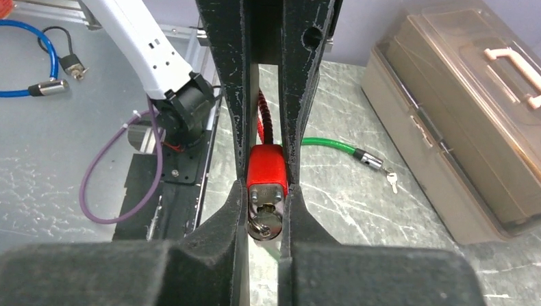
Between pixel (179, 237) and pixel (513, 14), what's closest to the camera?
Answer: pixel (179, 237)
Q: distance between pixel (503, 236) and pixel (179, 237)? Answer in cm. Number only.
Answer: 50.0
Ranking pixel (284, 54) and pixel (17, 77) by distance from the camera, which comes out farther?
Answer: pixel (17, 77)
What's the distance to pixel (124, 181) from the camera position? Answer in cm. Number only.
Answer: 51.3
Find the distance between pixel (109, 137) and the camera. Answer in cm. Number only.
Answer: 54.8
